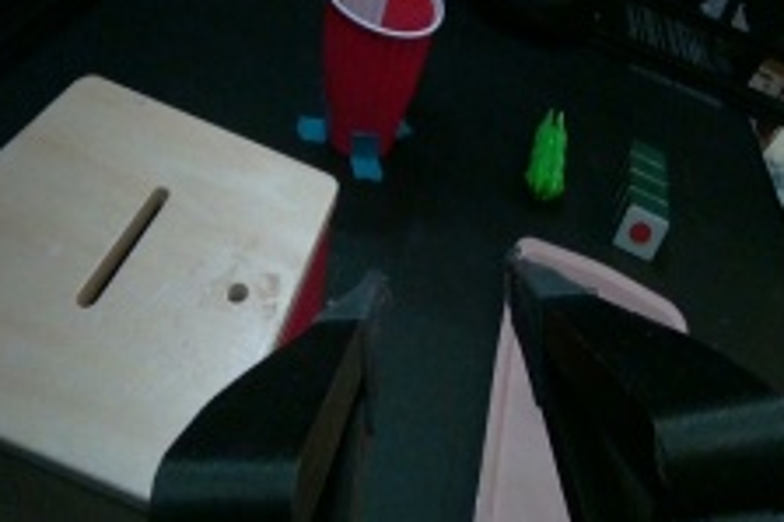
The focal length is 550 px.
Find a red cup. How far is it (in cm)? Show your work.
Location: (372, 71)
Opposite edges: (323, 50), (425, 50)
Span in pixels = 425 − 323 = 102 px
Physical span ≈ 8.0 cm
Distance from the camera = focal length × physical span / span in pixels = 550 × 8.0 / 102 = 43.1 cm
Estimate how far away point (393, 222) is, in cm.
44.9
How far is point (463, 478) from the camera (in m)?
0.336
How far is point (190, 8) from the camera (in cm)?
54.6
